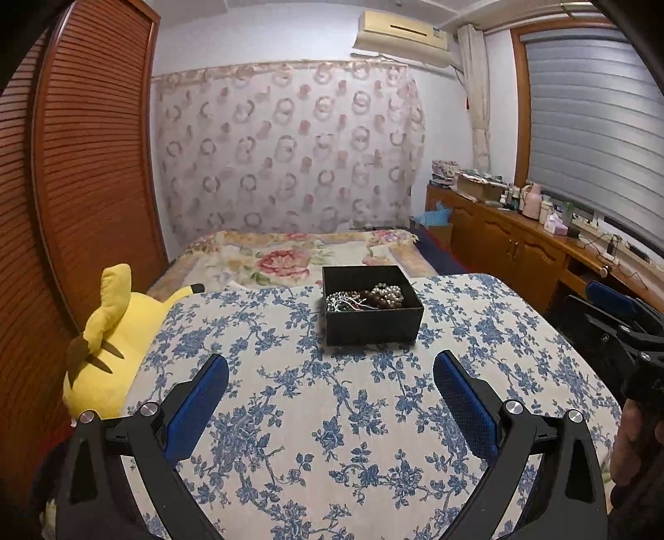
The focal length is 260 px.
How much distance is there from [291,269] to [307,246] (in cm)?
26.4

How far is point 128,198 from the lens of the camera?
31.02 inches

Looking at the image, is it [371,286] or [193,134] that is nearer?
[371,286]

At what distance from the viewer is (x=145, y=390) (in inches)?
9.51

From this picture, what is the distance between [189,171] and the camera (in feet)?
5.755

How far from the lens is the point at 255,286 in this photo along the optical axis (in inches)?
39.35

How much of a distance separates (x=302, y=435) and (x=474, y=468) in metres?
0.179

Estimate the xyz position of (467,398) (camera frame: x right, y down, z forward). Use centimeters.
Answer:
(4.9, 4.2, 7.6)

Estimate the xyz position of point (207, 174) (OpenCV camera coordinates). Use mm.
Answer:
(-1036, -898, 1807)

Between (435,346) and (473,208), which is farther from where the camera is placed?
(473,208)

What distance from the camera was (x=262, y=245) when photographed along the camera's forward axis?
1.380m

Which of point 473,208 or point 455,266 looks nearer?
point 455,266

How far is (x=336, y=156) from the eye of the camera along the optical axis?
1.945m

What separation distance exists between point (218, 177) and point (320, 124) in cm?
94.3

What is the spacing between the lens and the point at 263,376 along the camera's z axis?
28.7 cm

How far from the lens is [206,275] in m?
1.016

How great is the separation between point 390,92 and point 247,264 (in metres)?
1.868

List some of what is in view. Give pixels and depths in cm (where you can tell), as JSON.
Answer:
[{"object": "blue-flowered cloth", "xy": [333, 416], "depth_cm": 24.3}, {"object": "yellow plush toy", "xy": [112, 333]}, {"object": "black open box", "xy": [370, 310]}, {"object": "floral cover", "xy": [291, 258], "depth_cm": 125.0}]
